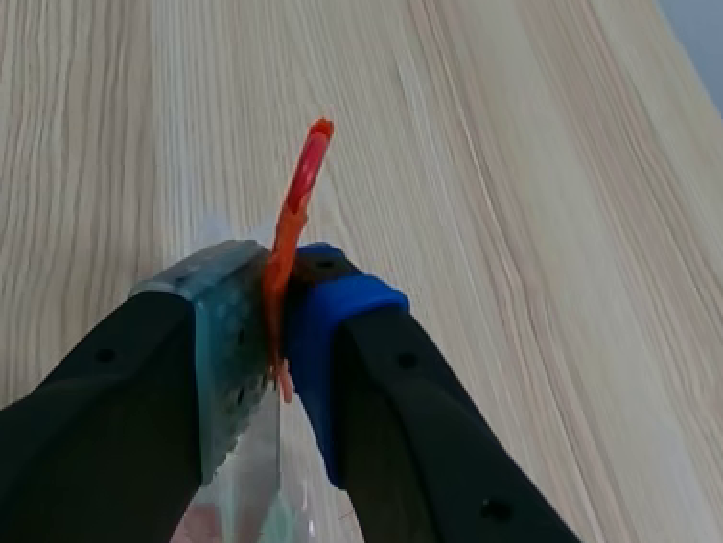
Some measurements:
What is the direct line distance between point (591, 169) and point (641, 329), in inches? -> Close to 4.1 in.
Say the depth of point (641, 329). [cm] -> 39.4 cm, roughly.
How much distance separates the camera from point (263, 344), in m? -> Estimated at 0.128 m.
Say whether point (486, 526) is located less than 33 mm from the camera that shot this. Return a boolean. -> False
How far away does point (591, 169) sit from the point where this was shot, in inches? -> Depth: 17.5 in.
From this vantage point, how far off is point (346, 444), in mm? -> Looks like 104 mm.
